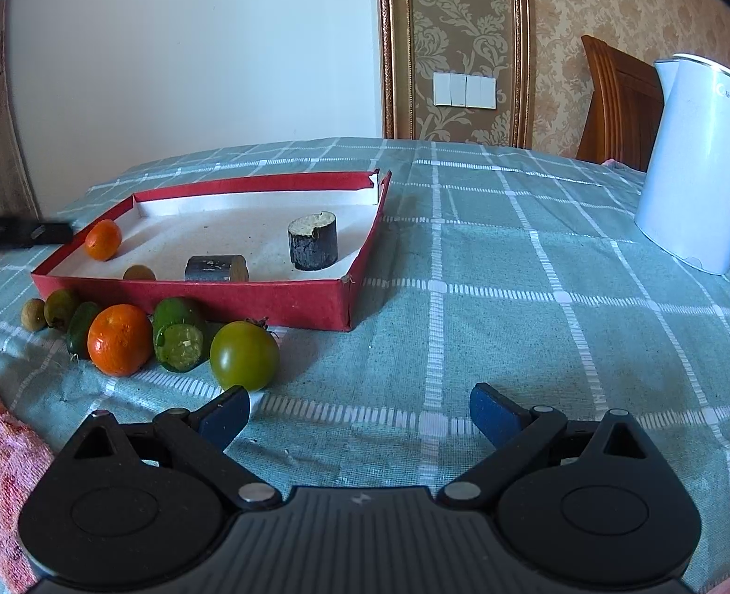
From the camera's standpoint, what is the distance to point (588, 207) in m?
0.357

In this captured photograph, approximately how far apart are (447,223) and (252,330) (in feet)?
0.702

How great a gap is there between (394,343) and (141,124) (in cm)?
103.4

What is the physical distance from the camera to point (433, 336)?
7.56 inches

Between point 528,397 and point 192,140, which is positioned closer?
point 528,397

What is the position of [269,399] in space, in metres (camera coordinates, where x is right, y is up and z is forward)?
(-0.046, -0.049, 0.160)

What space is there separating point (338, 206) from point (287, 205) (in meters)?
0.055

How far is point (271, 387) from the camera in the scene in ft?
0.544

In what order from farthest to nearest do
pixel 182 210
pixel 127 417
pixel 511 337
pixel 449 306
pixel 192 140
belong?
pixel 192 140
pixel 182 210
pixel 449 306
pixel 511 337
pixel 127 417

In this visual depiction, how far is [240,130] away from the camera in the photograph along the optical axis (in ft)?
2.764

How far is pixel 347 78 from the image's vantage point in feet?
2.604

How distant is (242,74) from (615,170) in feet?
2.991

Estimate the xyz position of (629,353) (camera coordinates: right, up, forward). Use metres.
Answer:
(0.164, -0.034, 0.169)

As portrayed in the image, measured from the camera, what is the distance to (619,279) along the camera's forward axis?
0.232 metres

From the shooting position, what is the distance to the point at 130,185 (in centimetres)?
53.8

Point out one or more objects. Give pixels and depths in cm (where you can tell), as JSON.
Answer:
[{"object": "red box", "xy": [252, 300], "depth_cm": 18.7}, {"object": "white kettle", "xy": [691, 171]}, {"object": "green tomato", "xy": [245, 354], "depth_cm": 15.0}, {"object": "small brown fruit", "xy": [139, 272]}, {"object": "pink cloth", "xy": [13, 457]}, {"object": "green checked tablecloth", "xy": [504, 283], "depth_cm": 23.2}]

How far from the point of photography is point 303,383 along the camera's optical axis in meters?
0.167

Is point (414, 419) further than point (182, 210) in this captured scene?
No
